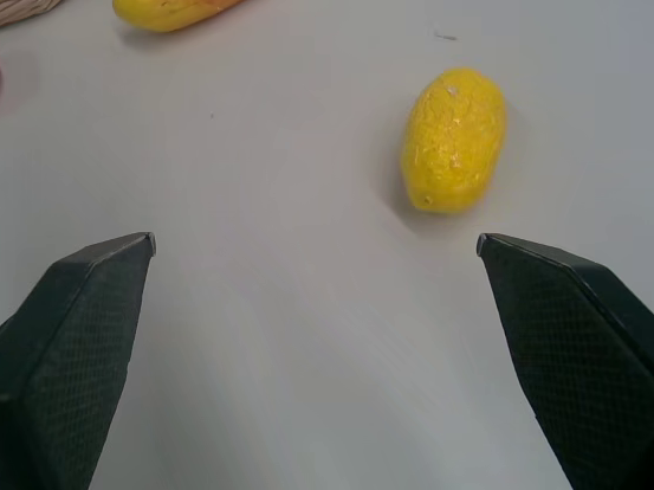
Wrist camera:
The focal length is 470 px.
<question>Can you estimate how wide the bumpy yellow lemon actually is? A rough figure will do.</question>
<answer>Best guess: 43 mm.</answer>
